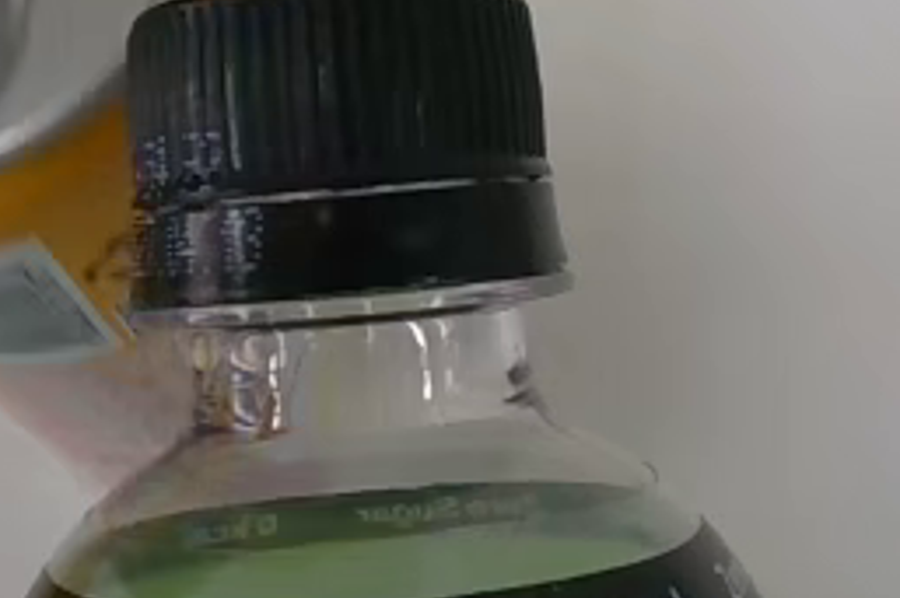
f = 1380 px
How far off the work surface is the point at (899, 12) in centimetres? 0.0 cm
